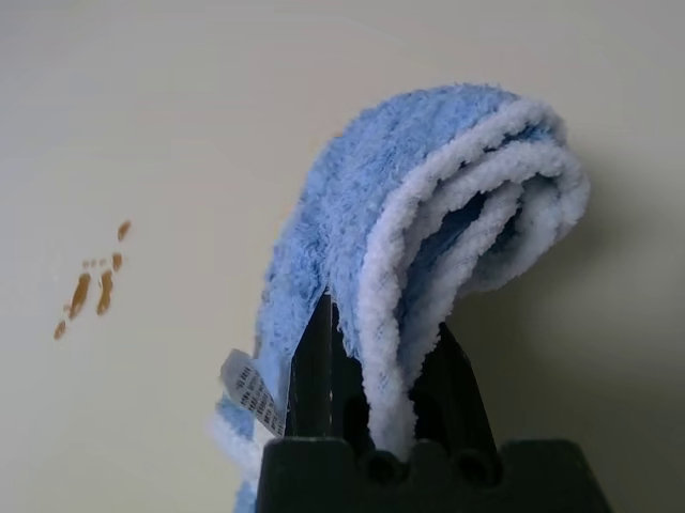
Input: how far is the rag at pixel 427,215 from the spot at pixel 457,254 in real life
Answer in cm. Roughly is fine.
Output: 1 cm
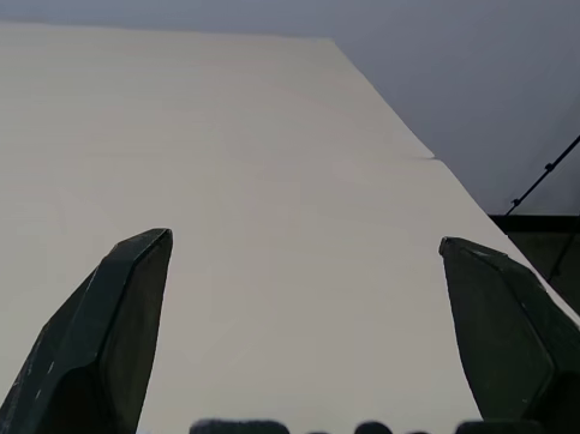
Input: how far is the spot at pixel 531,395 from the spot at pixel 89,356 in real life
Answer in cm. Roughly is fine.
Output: 7 cm
